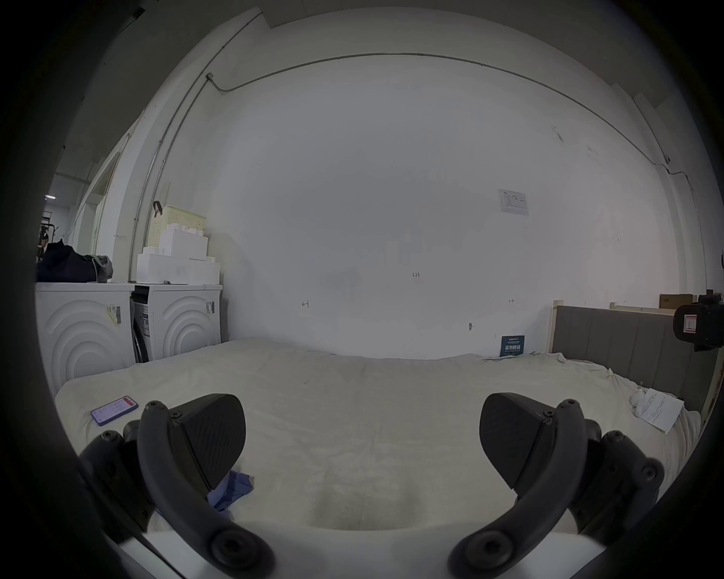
Input: Tell me which of pixel (235, 250) and pixel (523, 321) is more distant from the lens.
Output: pixel (235, 250)
Input: Could you check which is nearer to the camera, pixel (522, 281) or pixel (240, 319)?
Output: pixel (522, 281)
Input: Distance from pixel (506, 287) to pixel (240, 319)? [meters]
Output: 1.76
Input: Report the point-to-point distance between pixel (300, 318) and pixel (235, 250). [meters]
Output: 0.71
